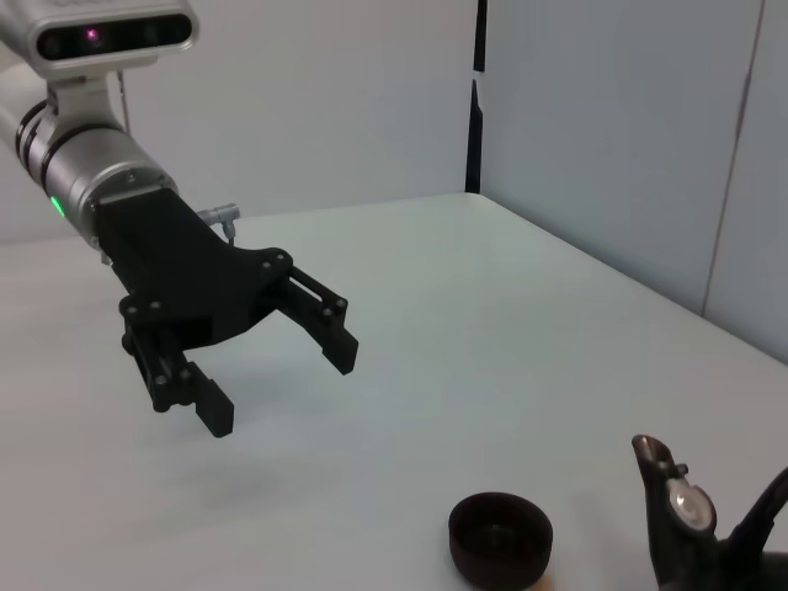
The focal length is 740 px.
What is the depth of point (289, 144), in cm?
83.9
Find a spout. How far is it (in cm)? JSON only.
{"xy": [671, 510], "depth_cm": 30.6}
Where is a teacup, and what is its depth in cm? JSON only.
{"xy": [499, 536], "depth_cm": 38.8}
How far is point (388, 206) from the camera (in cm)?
91.0
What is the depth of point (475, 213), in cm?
89.5
